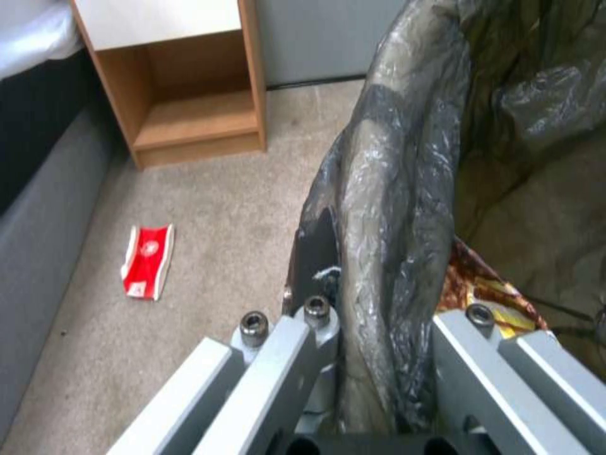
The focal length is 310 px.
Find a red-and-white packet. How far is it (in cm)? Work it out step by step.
Pixel: (144, 270)
Opposite edges: (126, 253), (168, 265)
Apparent span = sqrt((168 - 126)**2 + (265 - 253)**2) = 44 px
Physical span ~ 10.4 cm
Depth = focal length * physical span / apparent span = 310 * 10.4 / 44 = 73.3 cm
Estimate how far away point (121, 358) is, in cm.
58.9
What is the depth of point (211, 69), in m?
1.092
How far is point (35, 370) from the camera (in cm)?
58.9
